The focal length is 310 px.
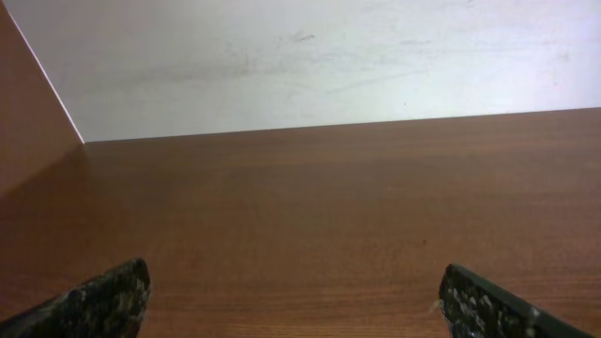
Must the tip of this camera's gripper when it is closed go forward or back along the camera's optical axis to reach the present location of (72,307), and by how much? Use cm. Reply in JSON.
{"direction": "back", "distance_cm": 3.2}

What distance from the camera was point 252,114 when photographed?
62.6 cm

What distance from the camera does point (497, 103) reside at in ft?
1.883

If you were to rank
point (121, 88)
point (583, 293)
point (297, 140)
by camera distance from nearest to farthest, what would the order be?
point (583, 293) < point (297, 140) < point (121, 88)

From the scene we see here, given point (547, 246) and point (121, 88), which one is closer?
point (547, 246)

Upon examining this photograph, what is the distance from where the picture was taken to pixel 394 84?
57.2 cm

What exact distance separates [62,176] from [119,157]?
0.324 ft

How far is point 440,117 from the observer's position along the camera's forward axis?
1.951ft

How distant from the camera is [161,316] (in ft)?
0.921

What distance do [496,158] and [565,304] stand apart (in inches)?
9.81

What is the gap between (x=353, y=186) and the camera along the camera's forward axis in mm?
428

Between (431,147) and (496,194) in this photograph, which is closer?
(496,194)

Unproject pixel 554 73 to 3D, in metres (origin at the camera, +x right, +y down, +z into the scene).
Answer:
(0.452, -0.172, 0.538)

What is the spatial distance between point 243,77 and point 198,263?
37.9 centimetres

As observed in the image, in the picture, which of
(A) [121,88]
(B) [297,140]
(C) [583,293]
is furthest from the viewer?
(A) [121,88]

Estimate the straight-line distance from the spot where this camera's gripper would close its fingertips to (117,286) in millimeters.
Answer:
49

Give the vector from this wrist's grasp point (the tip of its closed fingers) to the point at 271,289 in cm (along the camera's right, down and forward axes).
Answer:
(-2.7, 8.2, 19.9)

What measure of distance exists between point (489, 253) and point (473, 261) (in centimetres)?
2.1

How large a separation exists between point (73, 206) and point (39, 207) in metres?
0.057

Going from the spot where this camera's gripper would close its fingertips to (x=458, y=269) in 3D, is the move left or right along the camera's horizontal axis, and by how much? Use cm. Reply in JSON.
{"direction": "right", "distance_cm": 4.8}

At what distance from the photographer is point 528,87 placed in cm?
55.4

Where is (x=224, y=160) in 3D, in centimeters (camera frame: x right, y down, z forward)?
(-13.5, -1.7, 53.8)

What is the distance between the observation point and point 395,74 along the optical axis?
1.845ft

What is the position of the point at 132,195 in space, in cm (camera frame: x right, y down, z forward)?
(-26.0, 4.0, 46.8)

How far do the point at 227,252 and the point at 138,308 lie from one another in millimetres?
264

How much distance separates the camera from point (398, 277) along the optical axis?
0.952ft

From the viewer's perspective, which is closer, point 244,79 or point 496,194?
point 496,194
